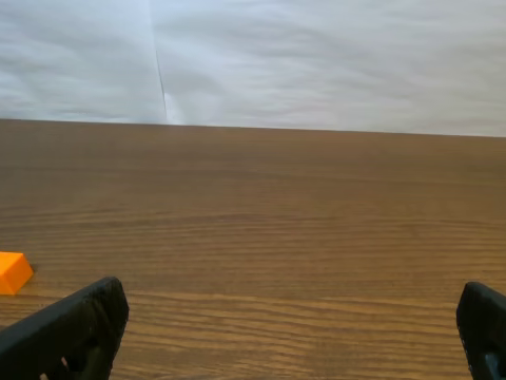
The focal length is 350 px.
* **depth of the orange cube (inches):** 11.6
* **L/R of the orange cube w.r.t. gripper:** left
